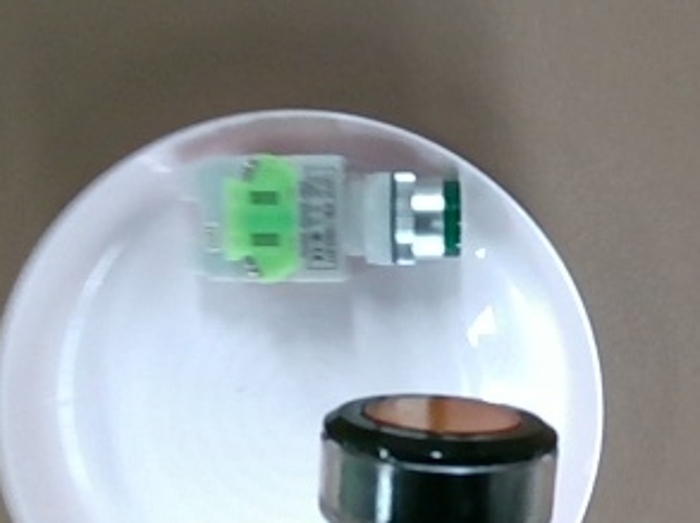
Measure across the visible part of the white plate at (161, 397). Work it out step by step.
Actual size ≈ 18.6 cm
Opposite edges: (1, 478), (572, 285)
Size in the image = √((572 − 1)² + (478 − 285)²) = 603 px
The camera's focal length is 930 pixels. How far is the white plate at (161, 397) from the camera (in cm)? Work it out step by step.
Depth = focal length × actual size ÷ size in the image = 930 × 18.6 ÷ 603 = 28.7 cm
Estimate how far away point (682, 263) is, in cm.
30.4
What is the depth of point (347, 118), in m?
0.279
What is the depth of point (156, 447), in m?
0.298
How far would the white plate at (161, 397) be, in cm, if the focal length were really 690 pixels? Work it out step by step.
Depth = focal length × actual size ÷ size in the image = 690 × 18.6 ÷ 603 = 21.3 cm
